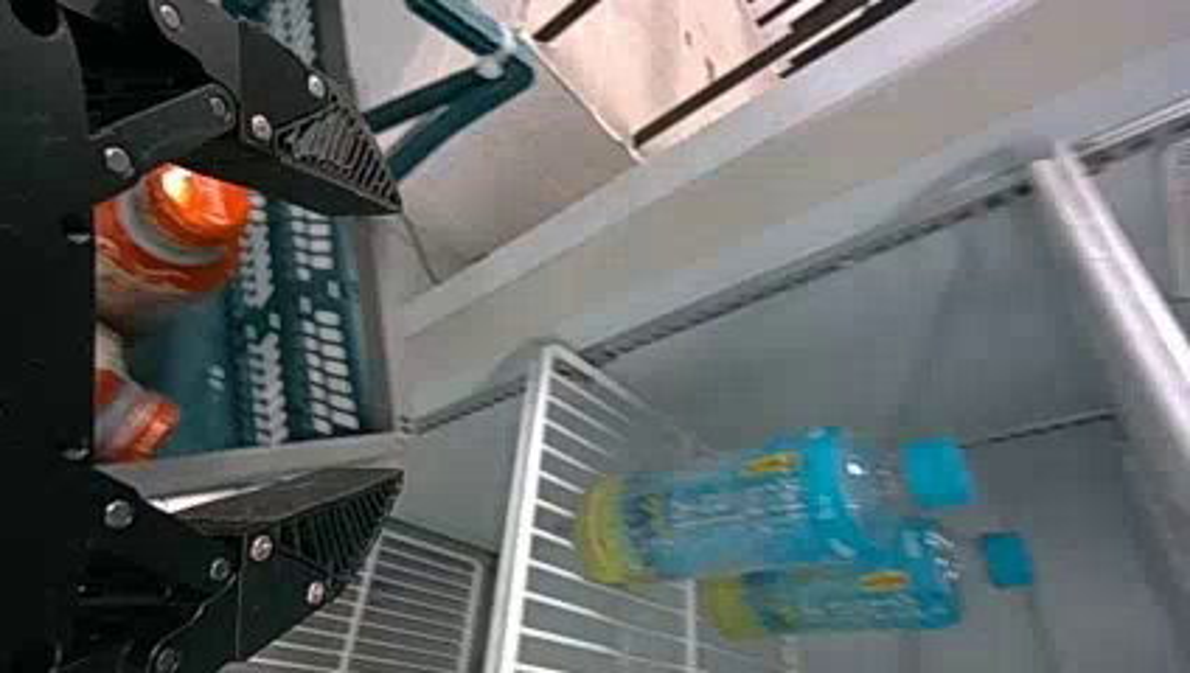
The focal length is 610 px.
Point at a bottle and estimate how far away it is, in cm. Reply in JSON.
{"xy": [804, 500], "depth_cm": 27.7}
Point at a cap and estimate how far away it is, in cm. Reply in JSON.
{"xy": [938, 480], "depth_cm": 26.7}
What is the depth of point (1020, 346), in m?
0.393
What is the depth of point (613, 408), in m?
0.453
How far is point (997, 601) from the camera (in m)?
0.474
